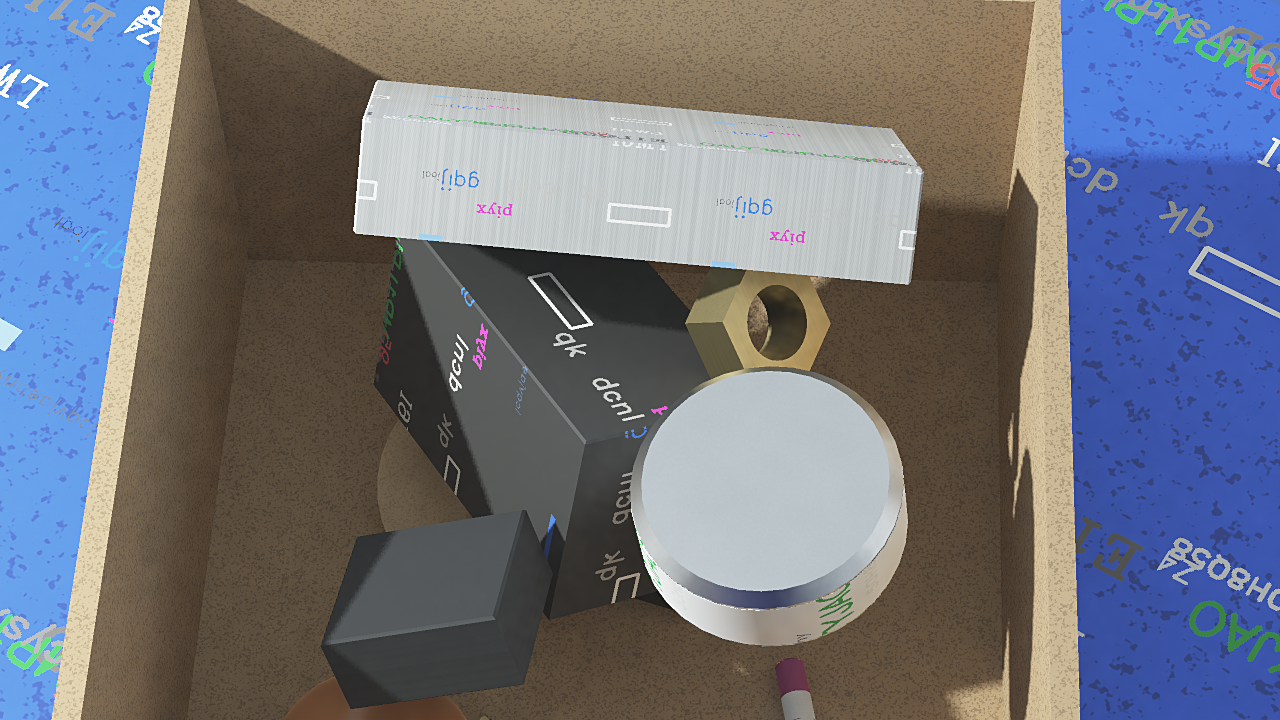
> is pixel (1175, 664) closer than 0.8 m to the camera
no
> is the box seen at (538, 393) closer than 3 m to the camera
yes
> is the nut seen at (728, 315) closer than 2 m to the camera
yes
